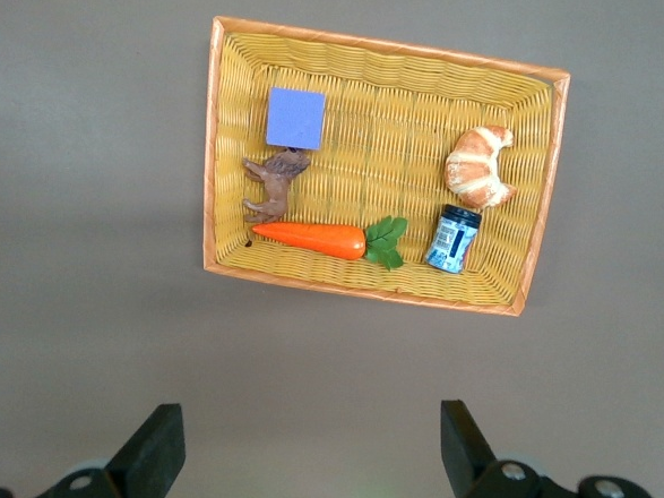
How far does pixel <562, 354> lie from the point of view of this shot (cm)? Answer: 60.1
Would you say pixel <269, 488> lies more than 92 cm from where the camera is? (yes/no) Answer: no
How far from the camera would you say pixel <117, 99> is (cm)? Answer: 54.5
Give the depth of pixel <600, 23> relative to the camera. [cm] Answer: 50.7
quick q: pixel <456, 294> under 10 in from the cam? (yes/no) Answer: no
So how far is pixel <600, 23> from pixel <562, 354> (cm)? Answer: 42.7
